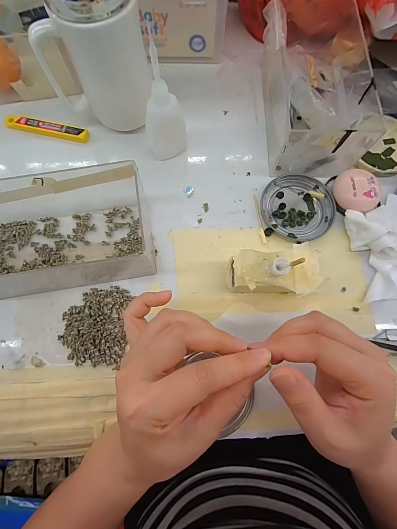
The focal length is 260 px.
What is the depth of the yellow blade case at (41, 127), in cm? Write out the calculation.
Opposite edges: (4, 120), (89, 137)
Real size ≈ 10.5 cm
Size in pixels = sqrt((89 - 4)^2 + (137 - 120)^2) = 87 px
Distance from the camera = focal length * real size / size in pixels = 260 * 10.5 / 87 = 31.4 cm
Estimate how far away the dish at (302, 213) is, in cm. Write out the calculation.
Opposite edges: (259, 207), (336, 207)
Real size ≈ 8.5 cm
Size in pixels = 336 - 259 = 77 px
Distance from the camera = focal length * real size / size in pixels = 260 * 8.5 / 77 = 28.7 cm
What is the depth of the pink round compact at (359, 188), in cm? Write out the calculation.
Opposite edges: (331, 191), (380, 191)
Real size ≈ 5.3 cm
Size in pixels = 380 - 331 = 49 px
Distance from the camera = focal length * real size / size in pixels = 260 * 5.3 / 49 = 28.1 cm
